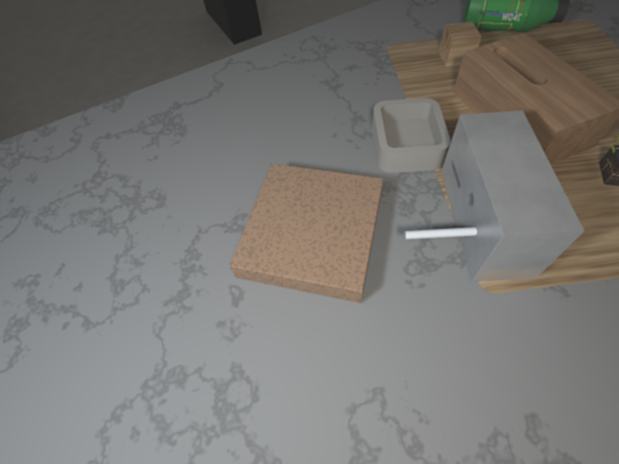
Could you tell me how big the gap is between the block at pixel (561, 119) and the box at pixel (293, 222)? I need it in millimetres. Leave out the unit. 165
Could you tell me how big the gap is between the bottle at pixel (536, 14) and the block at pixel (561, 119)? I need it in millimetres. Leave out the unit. 88
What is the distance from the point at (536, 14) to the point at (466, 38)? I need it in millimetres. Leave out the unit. 118
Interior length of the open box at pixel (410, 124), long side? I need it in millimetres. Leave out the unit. 71
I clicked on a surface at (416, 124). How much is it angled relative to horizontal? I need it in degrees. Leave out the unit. 0
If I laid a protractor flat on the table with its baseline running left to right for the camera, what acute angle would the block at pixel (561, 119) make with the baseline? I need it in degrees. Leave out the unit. 69
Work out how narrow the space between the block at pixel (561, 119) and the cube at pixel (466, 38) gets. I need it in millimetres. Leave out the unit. 41
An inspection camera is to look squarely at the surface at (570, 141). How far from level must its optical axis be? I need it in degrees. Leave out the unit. 0
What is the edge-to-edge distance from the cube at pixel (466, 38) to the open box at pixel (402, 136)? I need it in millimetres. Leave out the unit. 117
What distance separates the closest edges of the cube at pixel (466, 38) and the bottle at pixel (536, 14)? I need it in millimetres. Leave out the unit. 32
